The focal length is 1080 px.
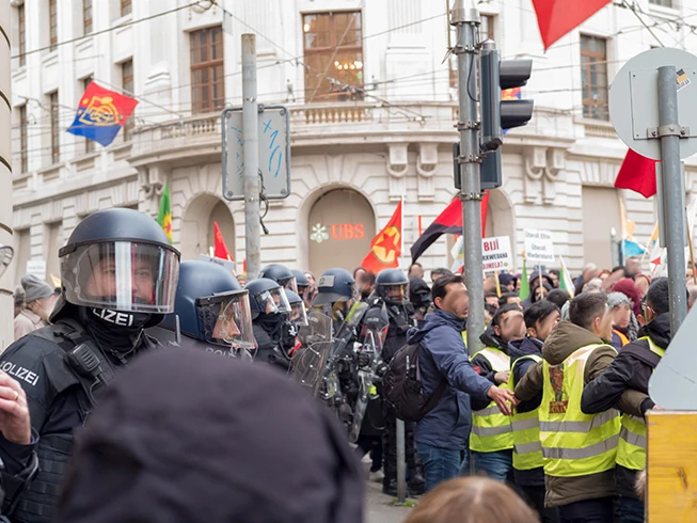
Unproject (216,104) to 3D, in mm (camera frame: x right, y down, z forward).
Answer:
(-3361, -4002, 27584)

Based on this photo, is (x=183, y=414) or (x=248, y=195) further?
(x=248, y=195)

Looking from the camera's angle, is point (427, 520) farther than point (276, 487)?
Yes

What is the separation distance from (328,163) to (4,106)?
1950 centimetres

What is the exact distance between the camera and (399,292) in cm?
1014

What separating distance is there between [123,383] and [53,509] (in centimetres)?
208

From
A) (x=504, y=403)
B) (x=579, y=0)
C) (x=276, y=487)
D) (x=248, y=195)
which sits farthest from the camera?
(x=248, y=195)

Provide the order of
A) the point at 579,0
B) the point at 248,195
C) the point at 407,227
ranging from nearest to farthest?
the point at 579,0, the point at 248,195, the point at 407,227

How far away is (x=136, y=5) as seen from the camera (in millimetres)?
28969

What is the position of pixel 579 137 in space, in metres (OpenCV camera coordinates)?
(6.02, -3.25, 28.04)

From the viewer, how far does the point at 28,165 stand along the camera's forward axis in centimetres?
3490

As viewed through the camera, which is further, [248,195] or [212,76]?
[212,76]

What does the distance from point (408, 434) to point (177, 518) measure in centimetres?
876

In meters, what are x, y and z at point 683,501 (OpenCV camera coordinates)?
(0.84, 0.60, 2.68)

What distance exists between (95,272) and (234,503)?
2709 mm

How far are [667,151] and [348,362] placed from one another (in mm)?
6201

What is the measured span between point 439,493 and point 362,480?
634mm

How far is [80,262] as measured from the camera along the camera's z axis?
3.67 m

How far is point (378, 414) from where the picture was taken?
10.4 meters

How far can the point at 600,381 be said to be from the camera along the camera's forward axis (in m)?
5.13

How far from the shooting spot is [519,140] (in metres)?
26.2

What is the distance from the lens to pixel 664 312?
18.2ft

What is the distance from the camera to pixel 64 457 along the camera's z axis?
10.3ft
